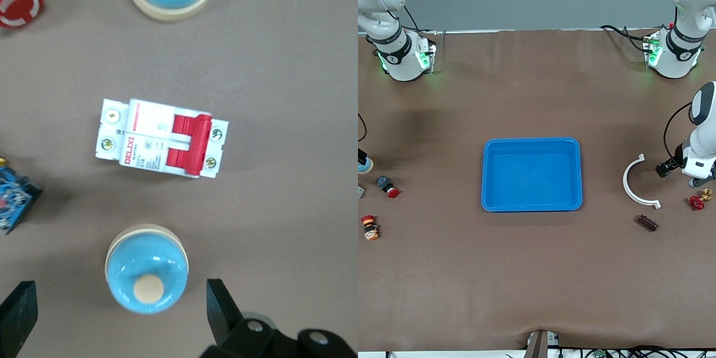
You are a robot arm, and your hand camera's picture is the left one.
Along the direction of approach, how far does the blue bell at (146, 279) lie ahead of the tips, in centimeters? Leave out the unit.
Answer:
2.6
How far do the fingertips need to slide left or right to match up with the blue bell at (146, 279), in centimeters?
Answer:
1.5 right
